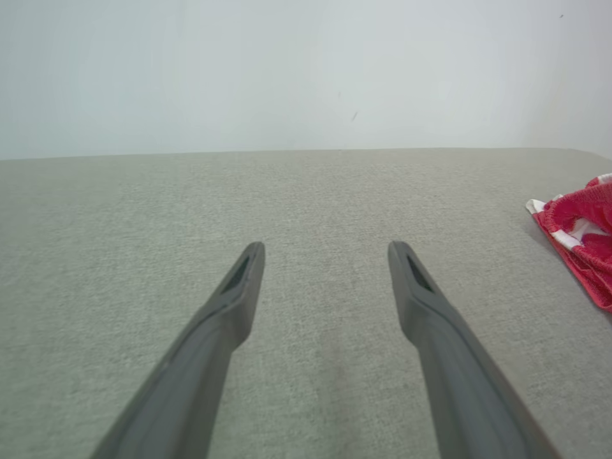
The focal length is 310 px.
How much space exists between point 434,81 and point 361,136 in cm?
15.9

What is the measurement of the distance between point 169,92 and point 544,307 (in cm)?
50.5

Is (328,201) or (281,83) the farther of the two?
(281,83)

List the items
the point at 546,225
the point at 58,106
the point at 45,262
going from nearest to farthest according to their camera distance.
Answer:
the point at 45,262 < the point at 546,225 < the point at 58,106

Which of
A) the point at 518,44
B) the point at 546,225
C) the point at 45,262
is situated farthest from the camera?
the point at 518,44

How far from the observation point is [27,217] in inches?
8.89

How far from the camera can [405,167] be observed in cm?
35.9

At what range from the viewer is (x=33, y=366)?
0.454 feet

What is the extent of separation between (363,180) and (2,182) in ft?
1.086

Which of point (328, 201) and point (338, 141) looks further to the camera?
point (338, 141)

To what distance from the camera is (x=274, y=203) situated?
0.843ft

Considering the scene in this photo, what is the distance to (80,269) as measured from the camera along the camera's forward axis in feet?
0.609

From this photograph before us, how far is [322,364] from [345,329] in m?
0.024

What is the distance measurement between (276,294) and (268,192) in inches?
4.68

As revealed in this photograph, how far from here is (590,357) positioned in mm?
160

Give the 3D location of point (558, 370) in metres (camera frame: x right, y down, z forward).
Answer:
(0.139, 0.077, 0.154)

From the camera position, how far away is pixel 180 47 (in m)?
0.427

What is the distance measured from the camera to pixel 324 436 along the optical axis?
0.125 meters

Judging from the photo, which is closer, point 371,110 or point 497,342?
point 497,342

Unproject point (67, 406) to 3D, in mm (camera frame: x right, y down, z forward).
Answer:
(-101, 75, 127)

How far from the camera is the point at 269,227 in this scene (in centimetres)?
22.8

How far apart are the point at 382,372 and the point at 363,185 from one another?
0.191 metres

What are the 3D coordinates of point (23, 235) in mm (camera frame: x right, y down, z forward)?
(-190, 4, 209)
